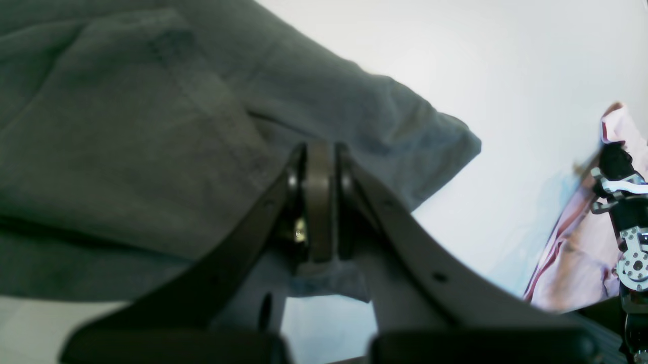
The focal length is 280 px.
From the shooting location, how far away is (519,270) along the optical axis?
402mm

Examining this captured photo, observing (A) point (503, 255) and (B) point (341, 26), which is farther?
(A) point (503, 255)

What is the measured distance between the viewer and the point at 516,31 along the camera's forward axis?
0.792ft

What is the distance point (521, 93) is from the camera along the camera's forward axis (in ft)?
0.898

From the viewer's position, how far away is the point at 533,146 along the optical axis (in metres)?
0.319

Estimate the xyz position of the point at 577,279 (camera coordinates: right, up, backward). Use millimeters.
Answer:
(523, -202, -566)

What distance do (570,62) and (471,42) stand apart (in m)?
0.192

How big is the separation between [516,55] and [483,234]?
18.6 centimetres

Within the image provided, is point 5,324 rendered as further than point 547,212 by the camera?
No

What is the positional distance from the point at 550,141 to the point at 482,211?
0.140 m

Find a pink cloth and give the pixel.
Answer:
[572,252]

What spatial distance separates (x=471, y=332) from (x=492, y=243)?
0.349 metres

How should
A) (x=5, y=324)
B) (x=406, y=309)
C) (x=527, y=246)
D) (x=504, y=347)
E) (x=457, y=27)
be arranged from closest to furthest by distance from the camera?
(x=504, y=347), (x=406, y=309), (x=5, y=324), (x=457, y=27), (x=527, y=246)

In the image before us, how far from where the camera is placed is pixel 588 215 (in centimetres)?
48.2

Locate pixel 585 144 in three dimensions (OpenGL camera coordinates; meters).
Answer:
(0.381, 0.056, -0.400)

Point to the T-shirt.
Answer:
(126,151)

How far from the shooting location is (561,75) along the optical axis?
0.306 m

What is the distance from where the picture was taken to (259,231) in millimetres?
72

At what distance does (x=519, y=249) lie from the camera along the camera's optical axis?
0.381 metres
